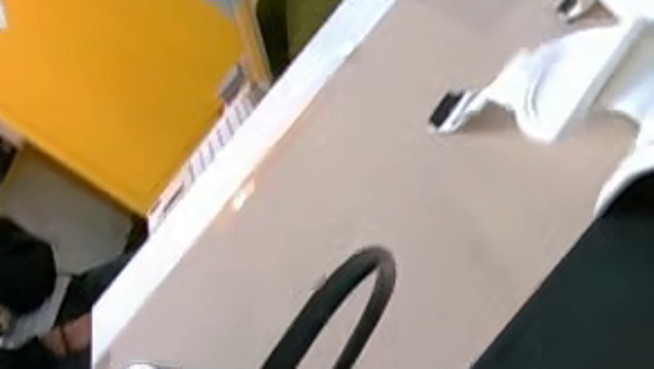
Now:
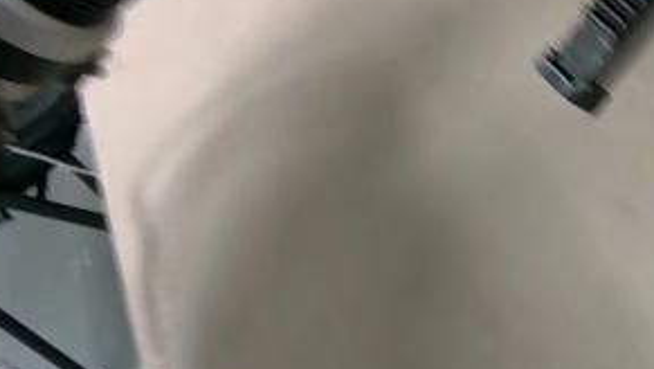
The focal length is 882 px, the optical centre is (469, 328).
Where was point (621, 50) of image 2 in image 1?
out of view
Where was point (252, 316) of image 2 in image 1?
out of view
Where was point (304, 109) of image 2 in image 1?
out of view
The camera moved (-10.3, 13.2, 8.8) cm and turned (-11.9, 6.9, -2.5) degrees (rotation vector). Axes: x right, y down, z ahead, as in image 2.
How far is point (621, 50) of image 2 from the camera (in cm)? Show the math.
Match in image 1: out of view, so can't triangulate
Estimated depth ≈ 15.7 cm
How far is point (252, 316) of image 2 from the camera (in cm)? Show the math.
Match in image 1: out of view, so can't triangulate
Estimated depth ≈ 24.2 cm
